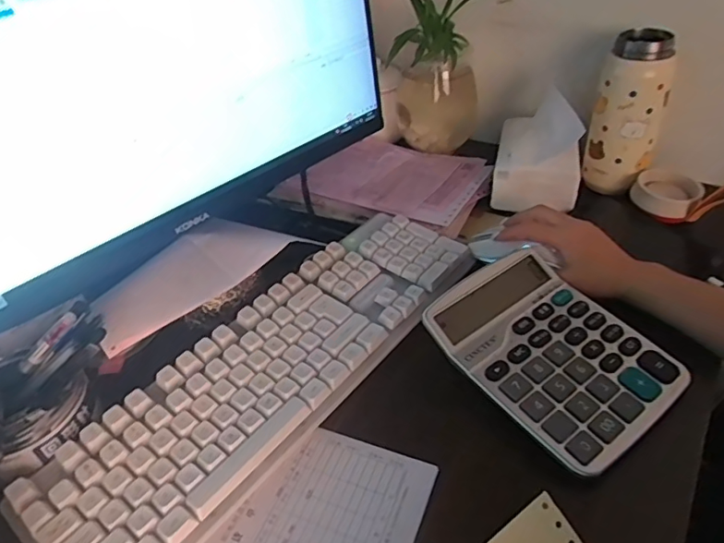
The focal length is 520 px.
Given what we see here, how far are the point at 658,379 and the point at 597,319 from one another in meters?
0.066

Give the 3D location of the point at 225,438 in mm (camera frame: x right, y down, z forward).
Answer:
(-101, 124, 389)

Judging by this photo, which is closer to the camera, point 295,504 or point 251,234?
point 295,504

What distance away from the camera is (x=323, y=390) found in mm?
420

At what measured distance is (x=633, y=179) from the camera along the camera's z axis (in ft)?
2.050

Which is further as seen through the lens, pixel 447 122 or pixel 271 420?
pixel 447 122

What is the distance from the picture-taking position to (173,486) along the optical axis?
14.28 inches

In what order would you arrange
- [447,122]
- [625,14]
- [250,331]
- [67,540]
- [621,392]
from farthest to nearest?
[447,122] > [625,14] > [250,331] > [621,392] > [67,540]

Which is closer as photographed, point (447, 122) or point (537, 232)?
point (537, 232)

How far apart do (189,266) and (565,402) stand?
0.353 meters

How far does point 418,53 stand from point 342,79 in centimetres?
12.9

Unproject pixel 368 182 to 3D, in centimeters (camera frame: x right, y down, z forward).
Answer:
(0.8, -11.2, 65.4)

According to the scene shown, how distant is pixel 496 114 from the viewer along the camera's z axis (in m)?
0.740

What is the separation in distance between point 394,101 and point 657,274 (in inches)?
16.45

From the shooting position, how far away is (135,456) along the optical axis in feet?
1.241

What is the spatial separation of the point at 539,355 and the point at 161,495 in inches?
11.87

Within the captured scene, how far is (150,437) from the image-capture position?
39.0 centimetres

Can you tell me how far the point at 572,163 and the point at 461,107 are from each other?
0.227 metres

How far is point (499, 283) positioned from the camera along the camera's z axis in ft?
1.549

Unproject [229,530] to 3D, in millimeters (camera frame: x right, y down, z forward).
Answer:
(-91, 178, 359)

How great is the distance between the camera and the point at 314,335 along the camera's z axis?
46.1 cm

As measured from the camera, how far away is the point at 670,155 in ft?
2.027

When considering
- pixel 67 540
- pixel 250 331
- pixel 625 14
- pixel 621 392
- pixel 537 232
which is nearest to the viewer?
pixel 67 540
